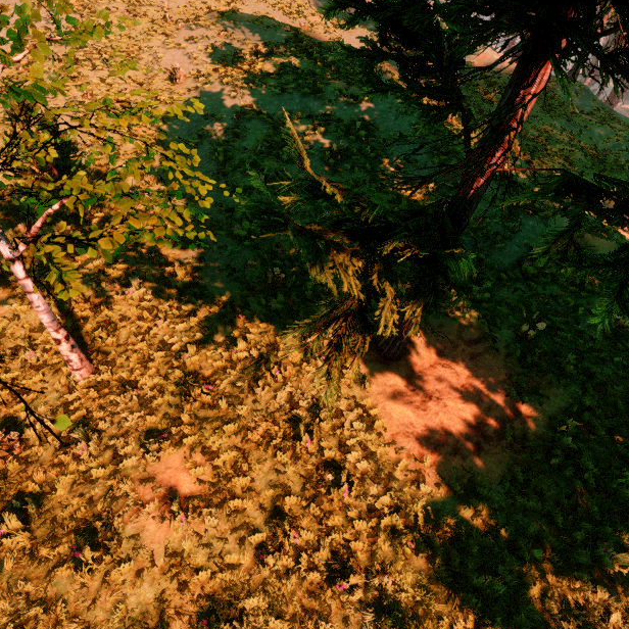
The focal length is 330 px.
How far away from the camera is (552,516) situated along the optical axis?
6.00 m

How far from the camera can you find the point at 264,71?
1464cm

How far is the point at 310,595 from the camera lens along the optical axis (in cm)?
502

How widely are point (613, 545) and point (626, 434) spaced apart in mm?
2428

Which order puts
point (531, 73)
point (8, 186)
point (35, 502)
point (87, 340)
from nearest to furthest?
point (531, 73) → point (35, 502) → point (87, 340) → point (8, 186)

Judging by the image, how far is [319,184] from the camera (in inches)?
138

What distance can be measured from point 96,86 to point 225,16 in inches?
324

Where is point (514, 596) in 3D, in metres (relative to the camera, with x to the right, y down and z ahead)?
(3.18, 4.51, 5.25)

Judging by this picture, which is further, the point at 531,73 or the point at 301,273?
the point at 301,273

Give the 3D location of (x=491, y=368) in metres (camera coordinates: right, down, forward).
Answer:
(4.30, 1.31, 8.01)

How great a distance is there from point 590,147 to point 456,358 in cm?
2498

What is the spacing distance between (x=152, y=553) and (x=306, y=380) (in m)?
3.98

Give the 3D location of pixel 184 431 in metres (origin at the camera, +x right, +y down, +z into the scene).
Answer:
(-2.59, 2.32, 6.43)

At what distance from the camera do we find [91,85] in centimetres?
1364

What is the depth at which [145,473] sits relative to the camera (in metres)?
5.94

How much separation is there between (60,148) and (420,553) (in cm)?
1204

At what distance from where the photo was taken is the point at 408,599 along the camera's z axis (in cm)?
496

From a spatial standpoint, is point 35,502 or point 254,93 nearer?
point 35,502

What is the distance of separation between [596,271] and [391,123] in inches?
482

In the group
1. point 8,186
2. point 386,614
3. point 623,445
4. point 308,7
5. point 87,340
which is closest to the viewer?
point 386,614

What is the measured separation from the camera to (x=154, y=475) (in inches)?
233

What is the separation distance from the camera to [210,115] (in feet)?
43.3
